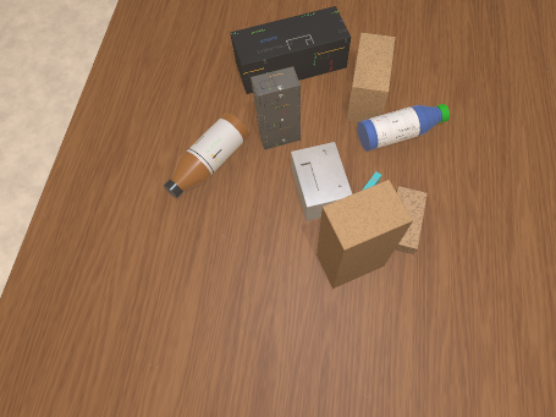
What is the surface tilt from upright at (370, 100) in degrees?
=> 0°
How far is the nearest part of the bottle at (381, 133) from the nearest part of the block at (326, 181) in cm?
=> 6 centimetres
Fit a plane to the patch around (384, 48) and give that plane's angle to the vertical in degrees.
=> 90°
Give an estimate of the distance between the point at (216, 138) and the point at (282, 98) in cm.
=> 13 centimetres
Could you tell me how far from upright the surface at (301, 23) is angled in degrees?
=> 90°
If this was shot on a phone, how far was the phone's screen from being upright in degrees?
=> 66°
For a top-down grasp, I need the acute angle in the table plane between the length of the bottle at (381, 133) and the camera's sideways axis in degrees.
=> 17°
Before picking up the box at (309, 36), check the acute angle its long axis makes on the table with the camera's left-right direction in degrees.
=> 17°
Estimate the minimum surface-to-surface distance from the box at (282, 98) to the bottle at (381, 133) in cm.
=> 10 centimetres
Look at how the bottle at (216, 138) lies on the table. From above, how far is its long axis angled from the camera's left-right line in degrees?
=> 51°
